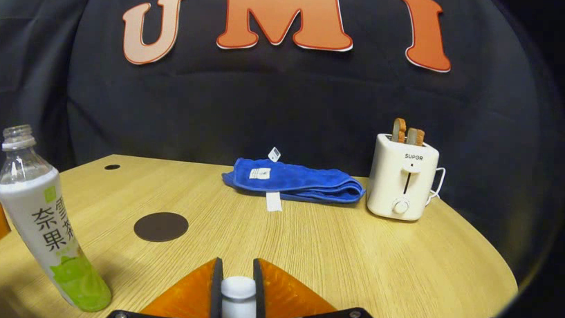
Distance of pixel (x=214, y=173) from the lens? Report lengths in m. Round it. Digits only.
0.62

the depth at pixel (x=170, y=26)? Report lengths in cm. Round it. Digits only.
52

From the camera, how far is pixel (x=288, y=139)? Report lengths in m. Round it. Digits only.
0.63

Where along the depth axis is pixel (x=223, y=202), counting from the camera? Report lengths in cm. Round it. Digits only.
45

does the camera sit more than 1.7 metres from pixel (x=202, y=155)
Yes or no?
no

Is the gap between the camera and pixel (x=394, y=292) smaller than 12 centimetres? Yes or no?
no

